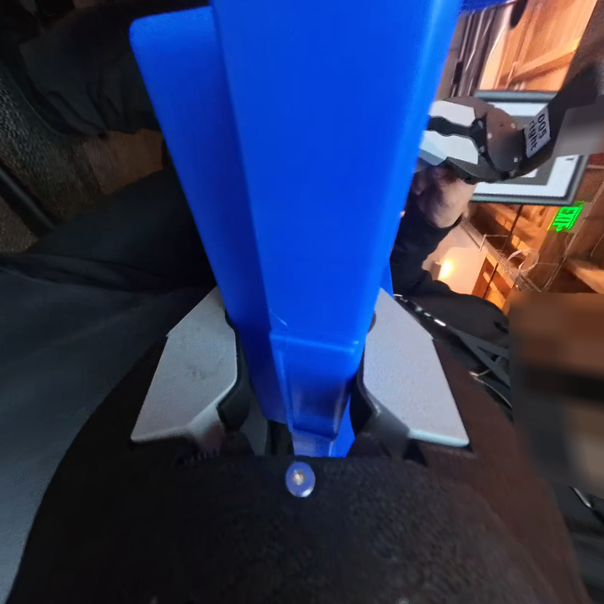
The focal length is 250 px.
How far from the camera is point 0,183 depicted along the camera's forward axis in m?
0.45

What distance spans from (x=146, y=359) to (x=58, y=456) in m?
0.13

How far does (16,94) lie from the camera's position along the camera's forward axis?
47.2cm

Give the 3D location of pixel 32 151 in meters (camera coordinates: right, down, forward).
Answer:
(-0.538, -0.301, 0.506)

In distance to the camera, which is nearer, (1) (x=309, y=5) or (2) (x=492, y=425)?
(1) (x=309, y=5)

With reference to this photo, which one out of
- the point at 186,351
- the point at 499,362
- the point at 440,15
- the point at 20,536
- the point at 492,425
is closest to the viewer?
the point at 440,15

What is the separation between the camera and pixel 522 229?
14.161 feet

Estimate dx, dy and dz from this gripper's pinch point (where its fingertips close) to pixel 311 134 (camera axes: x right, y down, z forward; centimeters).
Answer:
(0.2, -1.6, -10.6)

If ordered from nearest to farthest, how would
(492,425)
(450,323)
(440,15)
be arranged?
(440,15) → (492,425) → (450,323)

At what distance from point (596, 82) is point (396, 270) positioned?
27.3cm

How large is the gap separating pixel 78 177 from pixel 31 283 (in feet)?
1.93

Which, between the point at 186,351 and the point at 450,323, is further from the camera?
the point at 450,323

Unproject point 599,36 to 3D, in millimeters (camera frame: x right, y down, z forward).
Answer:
(3027, -2707, 2579)

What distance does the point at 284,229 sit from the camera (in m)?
0.06

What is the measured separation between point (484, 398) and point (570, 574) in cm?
3.4

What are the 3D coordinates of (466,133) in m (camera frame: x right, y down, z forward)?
(0.181, -0.185, 0.278)

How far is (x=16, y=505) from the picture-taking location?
0.13m

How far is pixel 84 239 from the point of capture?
0.785ft

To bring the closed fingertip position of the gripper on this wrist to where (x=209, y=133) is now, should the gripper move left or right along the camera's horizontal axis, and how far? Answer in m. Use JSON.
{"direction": "left", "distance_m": 0.020}

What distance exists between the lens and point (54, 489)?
0.170 feet

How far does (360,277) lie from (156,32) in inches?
2.48

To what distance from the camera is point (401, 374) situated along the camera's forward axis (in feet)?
0.25

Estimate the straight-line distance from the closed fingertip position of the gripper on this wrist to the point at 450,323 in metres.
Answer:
0.29

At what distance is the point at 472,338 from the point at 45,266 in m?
0.44

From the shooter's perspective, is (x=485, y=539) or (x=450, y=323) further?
(x=450, y=323)

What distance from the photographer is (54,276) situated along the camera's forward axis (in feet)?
0.65

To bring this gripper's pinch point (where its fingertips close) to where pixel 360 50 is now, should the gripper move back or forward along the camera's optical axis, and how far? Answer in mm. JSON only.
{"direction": "back", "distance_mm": 114}
